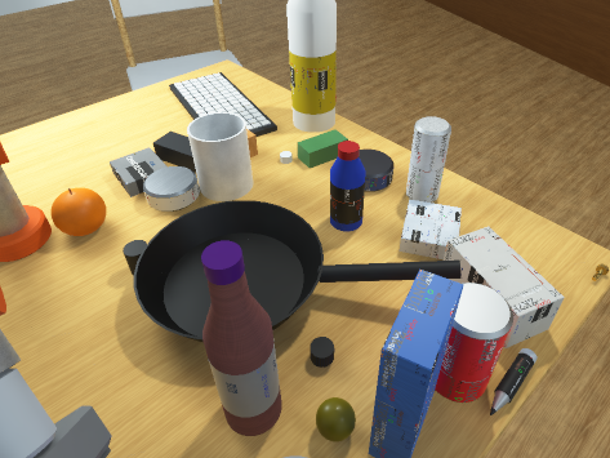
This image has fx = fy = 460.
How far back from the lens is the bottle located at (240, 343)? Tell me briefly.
Somewhere near 38.4 cm.

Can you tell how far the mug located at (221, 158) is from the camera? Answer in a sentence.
It's roughly 70.3 cm from the lens.

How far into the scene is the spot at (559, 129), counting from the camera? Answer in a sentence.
I'd say 227.4 cm.

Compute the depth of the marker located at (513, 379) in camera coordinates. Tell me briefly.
Around 49.5 cm.

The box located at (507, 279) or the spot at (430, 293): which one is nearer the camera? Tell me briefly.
Looks like the spot at (430, 293).

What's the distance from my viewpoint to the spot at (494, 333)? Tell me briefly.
About 41.7 cm.

